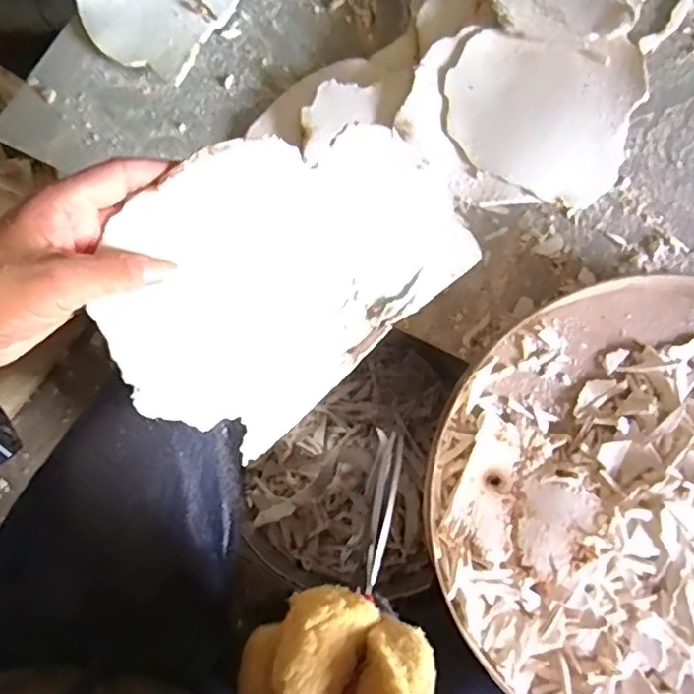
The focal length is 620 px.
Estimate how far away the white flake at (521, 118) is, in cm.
44.4
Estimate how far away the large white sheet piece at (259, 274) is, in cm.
33.2
